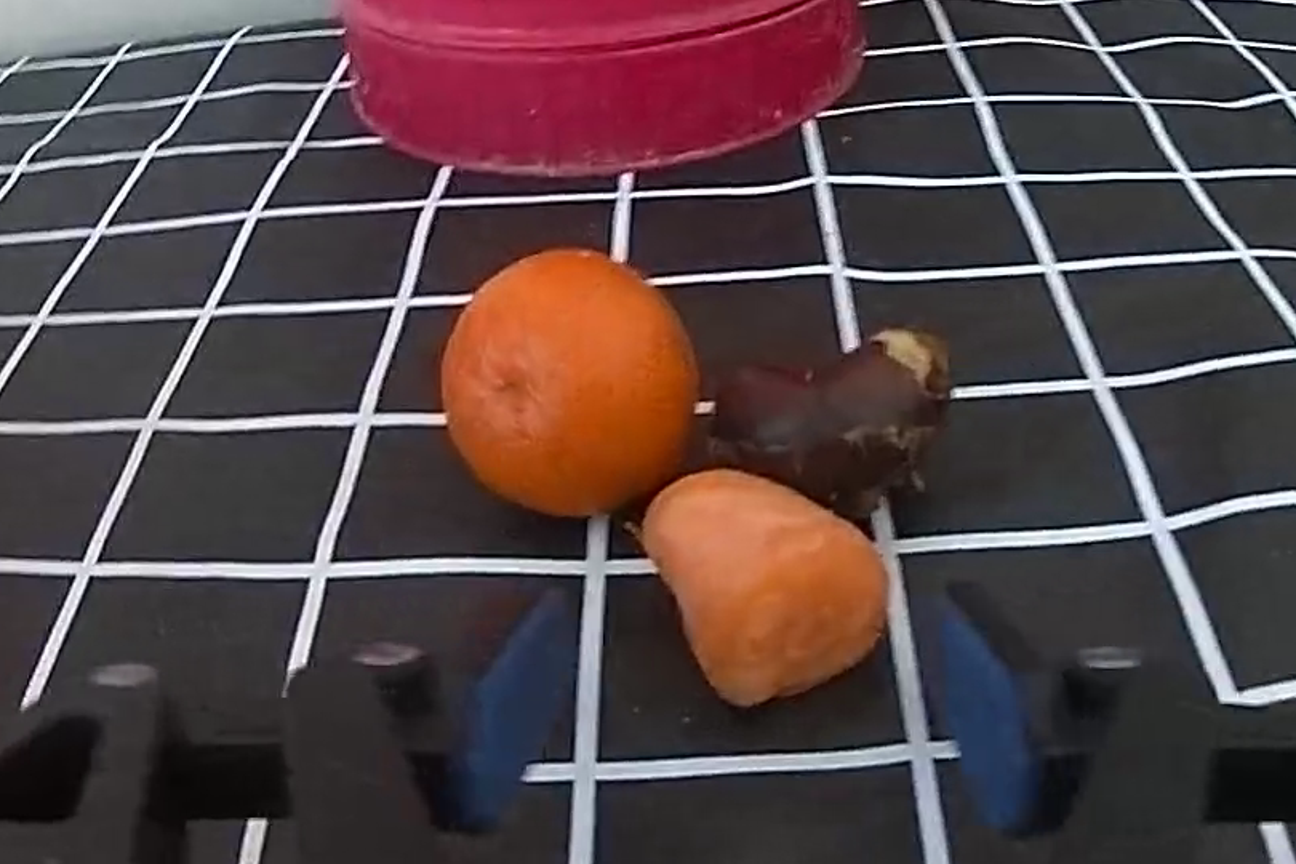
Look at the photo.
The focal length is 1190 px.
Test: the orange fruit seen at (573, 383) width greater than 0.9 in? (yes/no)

Yes.

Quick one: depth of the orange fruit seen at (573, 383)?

17.0 cm.

